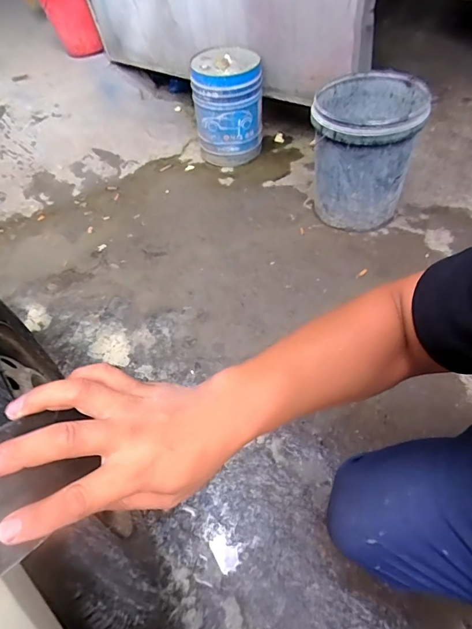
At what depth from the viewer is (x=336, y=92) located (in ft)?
3.844

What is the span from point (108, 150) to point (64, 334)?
103.8 centimetres

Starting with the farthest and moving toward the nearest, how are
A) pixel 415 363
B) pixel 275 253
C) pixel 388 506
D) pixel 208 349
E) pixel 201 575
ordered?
pixel 275 253
pixel 208 349
pixel 201 575
pixel 388 506
pixel 415 363

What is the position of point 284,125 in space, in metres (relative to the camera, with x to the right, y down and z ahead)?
(0.233, -0.903, 1.838)

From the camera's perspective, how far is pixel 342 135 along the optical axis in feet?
3.364

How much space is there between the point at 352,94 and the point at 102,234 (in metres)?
0.986

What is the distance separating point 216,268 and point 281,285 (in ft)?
0.725

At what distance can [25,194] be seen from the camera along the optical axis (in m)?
1.672

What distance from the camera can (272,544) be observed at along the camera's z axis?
740 millimetres

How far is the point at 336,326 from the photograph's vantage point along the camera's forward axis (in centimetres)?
35.2

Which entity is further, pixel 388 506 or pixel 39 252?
pixel 39 252

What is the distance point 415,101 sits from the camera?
3.712 feet

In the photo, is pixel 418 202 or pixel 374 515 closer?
pixel 374 515

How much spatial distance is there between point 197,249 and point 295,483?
0.798 meters

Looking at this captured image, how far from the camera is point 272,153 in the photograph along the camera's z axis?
172.1 centimetres

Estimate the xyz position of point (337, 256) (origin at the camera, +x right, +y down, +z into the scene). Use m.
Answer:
(0.327, -0.187, 1.243)

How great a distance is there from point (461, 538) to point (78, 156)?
193.9cm

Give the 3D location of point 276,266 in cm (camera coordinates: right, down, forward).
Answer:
(12.9, -15.0, 121.5)

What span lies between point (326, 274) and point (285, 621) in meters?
0.864

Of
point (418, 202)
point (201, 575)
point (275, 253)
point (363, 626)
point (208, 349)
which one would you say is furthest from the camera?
point (418, 202)

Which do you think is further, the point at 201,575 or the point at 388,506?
the point at 201,575

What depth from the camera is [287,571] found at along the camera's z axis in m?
0.709

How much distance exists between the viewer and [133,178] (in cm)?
168.4
